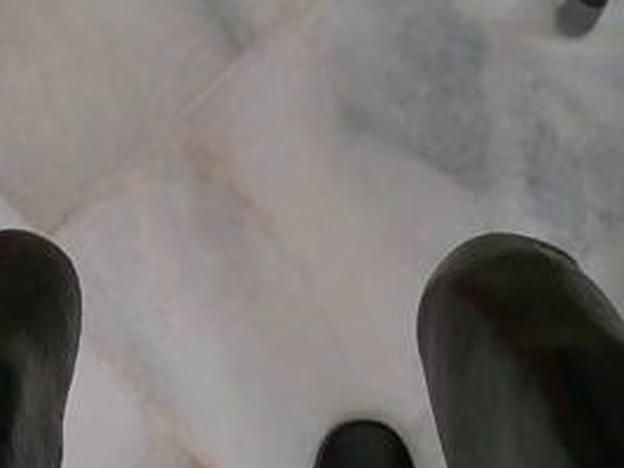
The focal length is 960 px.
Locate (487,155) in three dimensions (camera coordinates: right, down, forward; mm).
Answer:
(120, -55, 691)

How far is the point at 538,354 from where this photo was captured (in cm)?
8.2

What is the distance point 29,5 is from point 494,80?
1.131 feet

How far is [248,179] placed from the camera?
0.679 meters

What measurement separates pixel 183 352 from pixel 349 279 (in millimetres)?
127

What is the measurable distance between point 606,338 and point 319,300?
58.7 cm

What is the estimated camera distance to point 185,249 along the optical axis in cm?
67.0

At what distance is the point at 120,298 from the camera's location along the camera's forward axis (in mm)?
663

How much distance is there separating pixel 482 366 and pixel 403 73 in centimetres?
62.0

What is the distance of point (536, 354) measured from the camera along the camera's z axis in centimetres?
8.2

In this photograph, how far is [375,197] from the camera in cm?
68.2

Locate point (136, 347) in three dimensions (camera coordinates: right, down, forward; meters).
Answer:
(-0.125, 0.080, 0.658)

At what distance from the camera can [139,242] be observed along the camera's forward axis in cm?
66.9

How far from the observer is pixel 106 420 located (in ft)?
2.130

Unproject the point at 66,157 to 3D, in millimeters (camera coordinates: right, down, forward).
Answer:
(-180, -56, 676)

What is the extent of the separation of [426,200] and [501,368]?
60.1 cm

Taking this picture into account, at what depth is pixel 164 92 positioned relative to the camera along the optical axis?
0.686 m
